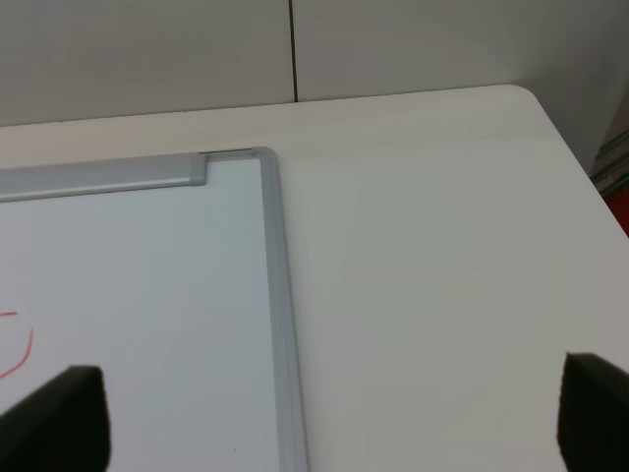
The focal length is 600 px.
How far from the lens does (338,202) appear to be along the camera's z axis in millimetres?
540

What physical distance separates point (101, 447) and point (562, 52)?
652 millimetres

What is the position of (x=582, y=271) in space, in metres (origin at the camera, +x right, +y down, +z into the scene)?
(0.210, 0.027, 0.478)

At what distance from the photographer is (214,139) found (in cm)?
60.8

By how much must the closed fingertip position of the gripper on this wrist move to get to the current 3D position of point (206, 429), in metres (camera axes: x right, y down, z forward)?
(-0.074, 0.095, 0.274)

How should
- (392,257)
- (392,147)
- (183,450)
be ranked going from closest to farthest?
(183,450)
(392,257)
(392,147)

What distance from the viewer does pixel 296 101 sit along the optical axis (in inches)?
25.59

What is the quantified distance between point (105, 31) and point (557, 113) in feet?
1.646

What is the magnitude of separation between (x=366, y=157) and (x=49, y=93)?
1.066 ft

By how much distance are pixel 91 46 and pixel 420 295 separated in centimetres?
38.8

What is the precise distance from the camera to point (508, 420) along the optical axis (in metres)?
0.392

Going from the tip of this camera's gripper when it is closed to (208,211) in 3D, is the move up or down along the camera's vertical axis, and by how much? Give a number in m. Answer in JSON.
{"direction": "up", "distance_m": 0.053}

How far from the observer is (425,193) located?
54.6cm

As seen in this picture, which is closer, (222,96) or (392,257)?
(392,257)

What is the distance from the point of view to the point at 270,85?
630 mm

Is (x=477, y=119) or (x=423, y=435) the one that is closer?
(x=423, y=435)

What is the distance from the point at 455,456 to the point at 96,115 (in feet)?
1.598

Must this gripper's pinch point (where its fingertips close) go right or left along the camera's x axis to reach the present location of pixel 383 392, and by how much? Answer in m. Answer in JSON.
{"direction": "right", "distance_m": 0.043}

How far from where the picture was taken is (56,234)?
0.518m

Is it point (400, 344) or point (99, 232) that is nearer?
point (400, 344)

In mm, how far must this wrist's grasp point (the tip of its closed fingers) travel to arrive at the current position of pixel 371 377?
308

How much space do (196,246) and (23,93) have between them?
264 millimetres

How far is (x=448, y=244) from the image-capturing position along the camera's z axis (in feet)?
1.645

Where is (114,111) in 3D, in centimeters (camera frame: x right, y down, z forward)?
(-21.3, -13.2, 63.4)

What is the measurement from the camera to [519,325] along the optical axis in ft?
1.455

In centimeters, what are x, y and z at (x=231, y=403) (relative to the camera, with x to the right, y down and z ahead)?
(-5.8, 11.2, 40.6)

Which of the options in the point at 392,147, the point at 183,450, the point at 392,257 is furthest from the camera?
the point at 392,147
